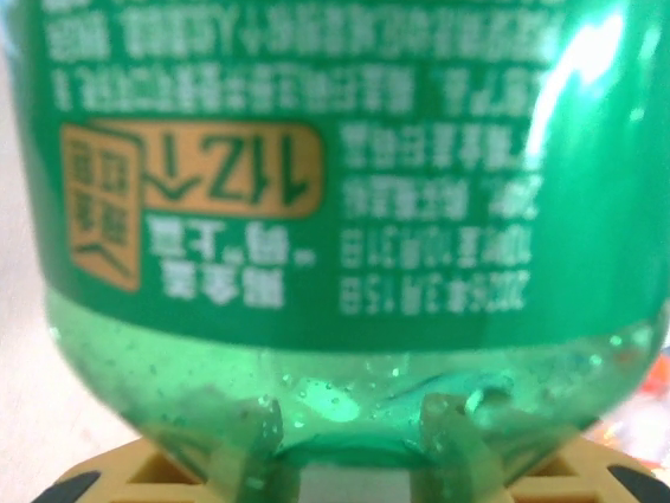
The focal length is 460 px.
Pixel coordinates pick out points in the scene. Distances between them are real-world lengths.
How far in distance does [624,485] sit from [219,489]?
5.2 centimetres

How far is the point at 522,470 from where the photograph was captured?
60mm

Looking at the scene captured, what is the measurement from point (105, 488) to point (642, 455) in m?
0.382

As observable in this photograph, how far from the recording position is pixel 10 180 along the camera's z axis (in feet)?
1.021

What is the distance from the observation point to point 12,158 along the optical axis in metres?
0.317

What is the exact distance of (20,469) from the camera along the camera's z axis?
0.845 feet

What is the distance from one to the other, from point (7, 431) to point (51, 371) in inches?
1.46

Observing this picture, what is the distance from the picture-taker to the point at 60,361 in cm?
28.0

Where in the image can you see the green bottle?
[348,202]

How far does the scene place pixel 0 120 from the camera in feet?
1.065

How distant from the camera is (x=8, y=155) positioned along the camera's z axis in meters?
0.317

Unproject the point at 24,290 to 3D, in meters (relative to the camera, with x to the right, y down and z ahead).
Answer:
(-0.194, 0.024, 0.290)

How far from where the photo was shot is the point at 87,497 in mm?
59

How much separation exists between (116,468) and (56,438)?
0.249 metres

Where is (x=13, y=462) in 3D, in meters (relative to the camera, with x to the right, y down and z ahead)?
(-0.178, 0.117, 0.258)
